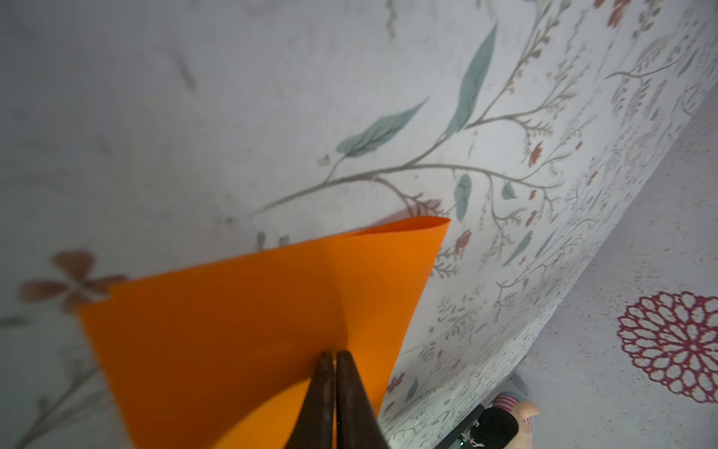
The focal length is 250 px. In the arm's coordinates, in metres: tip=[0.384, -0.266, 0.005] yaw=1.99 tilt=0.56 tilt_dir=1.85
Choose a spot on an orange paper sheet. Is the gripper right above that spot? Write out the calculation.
Orange paper sheet: pixel (208, 339)
Where the gripper would land: (329, 357)
Error right in the picture ≈ -0.034 m
Error up in the picture ≈ 0.037 m
Picture right, in the arm's axes = (cos(yaw), sin(yaw)) = (cos(1.99), sin(1.99)) = (-0.407, 0.913)
Picture up, in the arm's axes = (-sin(yaw), cos(yaw)) = (-0.913, -0.407)
Move = error right * picture right + error up * picture up = -0.034 * (-0.407, 0.913) + 0.037 * (-0.913, -0.407) = (-0.020, -0.046) m
New position = tip + move = (0.384, -0.266) + (-0.020, -0.046) = (0.364, -0.312) m
Length of the move = sqrt((-0.020)^2 + (-0.046)^2) = 0.050 m
Lined up (within 0.02 m)? 0.050 >= 0.02, so no
